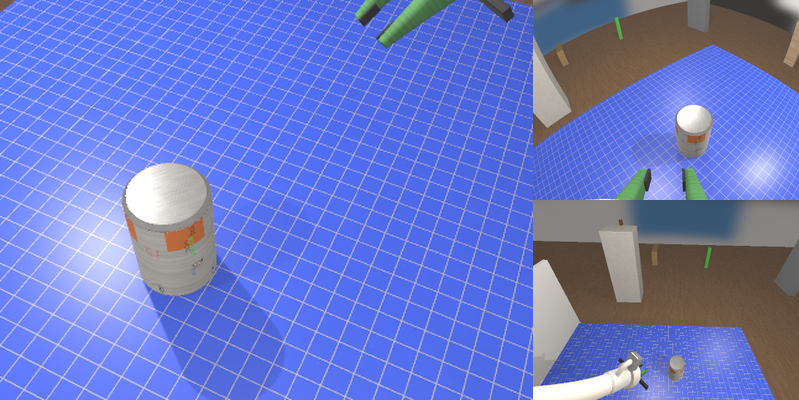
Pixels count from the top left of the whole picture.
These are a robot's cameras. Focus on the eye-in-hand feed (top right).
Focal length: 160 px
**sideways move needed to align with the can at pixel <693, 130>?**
Right by 3.4 centimeters.

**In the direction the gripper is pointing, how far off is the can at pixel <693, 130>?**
18.1 centimeters.

